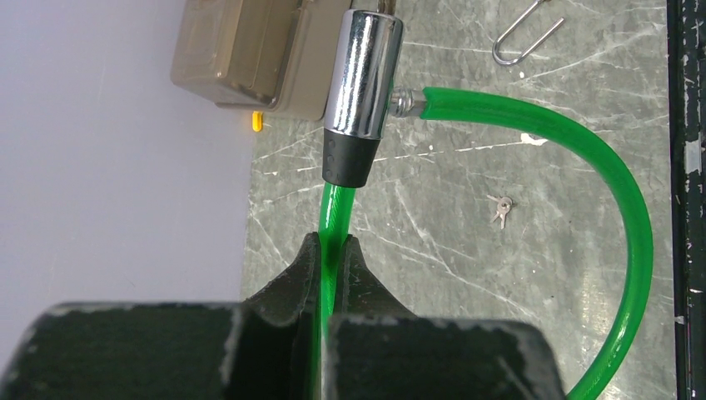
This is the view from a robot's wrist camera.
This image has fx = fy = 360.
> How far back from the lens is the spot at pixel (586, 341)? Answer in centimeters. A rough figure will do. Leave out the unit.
36
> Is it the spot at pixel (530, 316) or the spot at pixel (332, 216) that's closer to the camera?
spot at pixel (332, 216)
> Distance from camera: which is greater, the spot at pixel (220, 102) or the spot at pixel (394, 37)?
spot at pixel (220, 102)
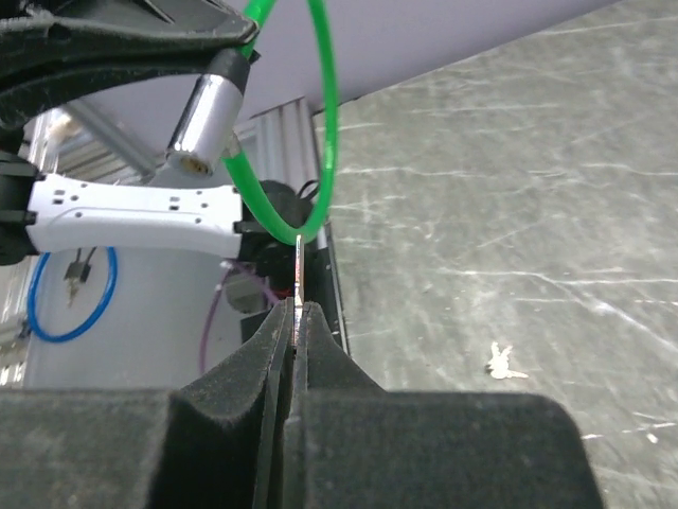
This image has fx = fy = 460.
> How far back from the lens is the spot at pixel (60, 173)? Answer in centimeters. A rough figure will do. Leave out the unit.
87
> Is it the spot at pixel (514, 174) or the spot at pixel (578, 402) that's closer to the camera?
spot at pixel (578, 402)
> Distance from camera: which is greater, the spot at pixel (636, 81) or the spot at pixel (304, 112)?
spot at pixel (304, 112)
